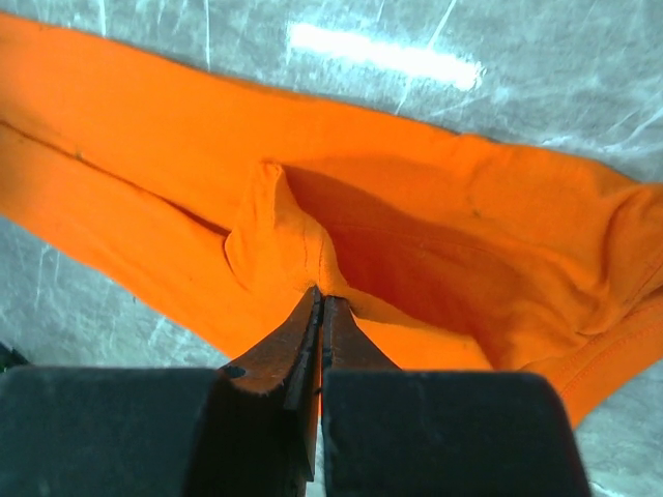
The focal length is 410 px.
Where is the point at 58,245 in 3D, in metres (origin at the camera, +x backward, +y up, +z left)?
(-0.427, 0.000, 0.298)

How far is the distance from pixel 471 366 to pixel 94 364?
0.453 meters

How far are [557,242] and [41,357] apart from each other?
649 millimetres

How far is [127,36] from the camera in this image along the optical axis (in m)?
0.293

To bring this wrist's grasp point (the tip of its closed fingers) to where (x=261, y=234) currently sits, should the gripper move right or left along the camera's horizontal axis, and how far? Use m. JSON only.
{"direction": "left", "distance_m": 0.045}

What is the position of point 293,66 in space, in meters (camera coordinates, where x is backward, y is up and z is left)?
(-0.233, 0.103, 0.027)

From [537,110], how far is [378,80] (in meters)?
0.079

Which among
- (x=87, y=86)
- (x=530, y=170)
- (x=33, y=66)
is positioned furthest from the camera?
(x=33, y=66)

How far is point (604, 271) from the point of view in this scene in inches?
7.00

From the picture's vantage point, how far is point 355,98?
0.723 ft

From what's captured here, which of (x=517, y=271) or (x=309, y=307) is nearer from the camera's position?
(x=309, y=307)

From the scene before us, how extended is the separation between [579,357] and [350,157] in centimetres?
15.4

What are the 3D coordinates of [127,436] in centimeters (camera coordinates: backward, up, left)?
(-3.1, -1.4, 1.6)

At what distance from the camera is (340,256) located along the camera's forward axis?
24.7cm

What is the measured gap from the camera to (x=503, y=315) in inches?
8.03

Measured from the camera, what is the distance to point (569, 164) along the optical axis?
175 millimetres

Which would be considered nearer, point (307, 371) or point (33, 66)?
point (307, 371)

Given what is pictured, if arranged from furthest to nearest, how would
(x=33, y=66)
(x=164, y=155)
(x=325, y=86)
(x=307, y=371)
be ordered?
(x=33, y=66) → (x=164, y=155) → (x=325, y=86) → (x=307, y=371)

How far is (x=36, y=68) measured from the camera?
1.157 ft

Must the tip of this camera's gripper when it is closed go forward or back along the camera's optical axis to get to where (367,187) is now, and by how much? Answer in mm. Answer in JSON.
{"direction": "forward", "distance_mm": 79}

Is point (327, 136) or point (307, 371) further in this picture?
point (327, 136)

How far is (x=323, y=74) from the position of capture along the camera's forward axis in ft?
0.741

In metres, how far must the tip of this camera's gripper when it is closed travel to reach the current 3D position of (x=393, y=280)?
0.092

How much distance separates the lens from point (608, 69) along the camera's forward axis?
16.3cm

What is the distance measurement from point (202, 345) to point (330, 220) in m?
0.190

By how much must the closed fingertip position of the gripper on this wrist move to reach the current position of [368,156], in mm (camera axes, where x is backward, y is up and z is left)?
(-74, 68, -21)

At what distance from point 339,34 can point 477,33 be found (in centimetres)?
7.2
